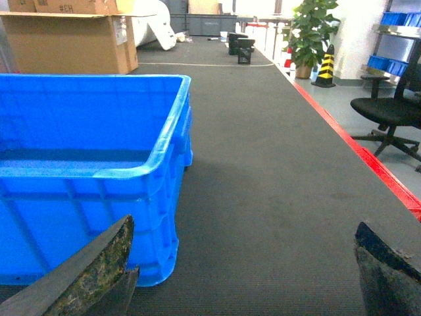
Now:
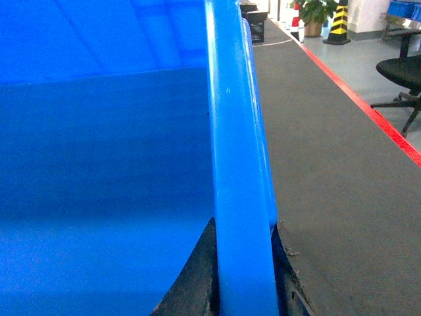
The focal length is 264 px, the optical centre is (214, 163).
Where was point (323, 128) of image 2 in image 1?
[281, 118]
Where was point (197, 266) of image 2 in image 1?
on the gripper
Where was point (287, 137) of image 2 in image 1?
[250, 121]
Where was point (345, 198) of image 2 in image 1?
[283, 155]
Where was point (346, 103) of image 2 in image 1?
[304, 105]
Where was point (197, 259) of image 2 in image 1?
on the gripper
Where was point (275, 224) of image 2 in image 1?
on the gripper
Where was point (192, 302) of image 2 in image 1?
on the gripper
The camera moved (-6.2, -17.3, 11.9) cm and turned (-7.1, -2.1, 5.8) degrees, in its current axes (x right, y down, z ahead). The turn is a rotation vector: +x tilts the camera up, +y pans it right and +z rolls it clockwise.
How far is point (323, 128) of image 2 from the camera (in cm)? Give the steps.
In image 1: (281, 118)
Lens distortion: small
Without the rotation = (281, 118) rotated by (7.1, 2.1, -5.8) degrees = (287, 75)
Shift in y = 75 - 128 = -53 px
Pixels from centre = 75 - 163 = -88 px
Depth = (focal length × move down - pixels from centre × move ahead) / shift = (264 × (-17.3) - (-88) × 11.9) / (-53) = (-4567.2 - (-1047.2)) / (-53) = -3520 / (-53) = 66.4 cm
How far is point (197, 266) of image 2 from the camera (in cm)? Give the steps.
In image 1: it moves with the camera, so can't triangulate
Depth ≈ 7.0 cm
